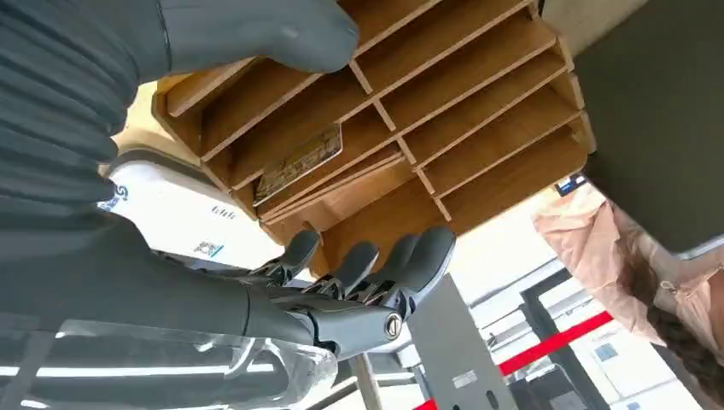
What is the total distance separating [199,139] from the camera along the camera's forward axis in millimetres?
215

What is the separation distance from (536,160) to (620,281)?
67.9 cm

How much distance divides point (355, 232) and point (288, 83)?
12.8cm

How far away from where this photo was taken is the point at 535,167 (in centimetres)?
24.3

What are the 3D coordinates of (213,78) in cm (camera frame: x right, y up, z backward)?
(-7.7, 6.7, -19.0)

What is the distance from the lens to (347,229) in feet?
0.95

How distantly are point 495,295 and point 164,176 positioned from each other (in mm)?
3396

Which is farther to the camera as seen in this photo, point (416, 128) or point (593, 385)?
point (593, 385)

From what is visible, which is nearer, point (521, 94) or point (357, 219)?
point (521, 94)

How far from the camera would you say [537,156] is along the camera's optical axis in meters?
0.24

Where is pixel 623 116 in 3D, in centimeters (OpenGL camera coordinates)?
(16.6, 5.8, -23.3)

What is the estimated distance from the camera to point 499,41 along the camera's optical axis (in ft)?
0.68

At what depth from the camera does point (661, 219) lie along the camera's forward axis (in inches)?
6.86

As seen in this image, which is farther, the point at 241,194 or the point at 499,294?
the point at 499,294

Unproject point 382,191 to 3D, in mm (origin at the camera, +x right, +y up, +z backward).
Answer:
(15, 13, -285)

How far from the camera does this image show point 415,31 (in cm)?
20.8

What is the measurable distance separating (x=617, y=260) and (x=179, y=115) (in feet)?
2.78

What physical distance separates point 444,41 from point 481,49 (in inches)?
1.20

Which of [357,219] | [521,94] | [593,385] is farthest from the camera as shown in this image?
[593,385]

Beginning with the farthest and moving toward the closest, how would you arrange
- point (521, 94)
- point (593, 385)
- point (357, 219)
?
point (593, 385), point (357, 219), point (521, 94)

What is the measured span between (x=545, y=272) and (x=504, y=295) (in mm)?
401

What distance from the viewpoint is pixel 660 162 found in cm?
19.3

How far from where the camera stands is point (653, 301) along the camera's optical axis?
71.6 cm
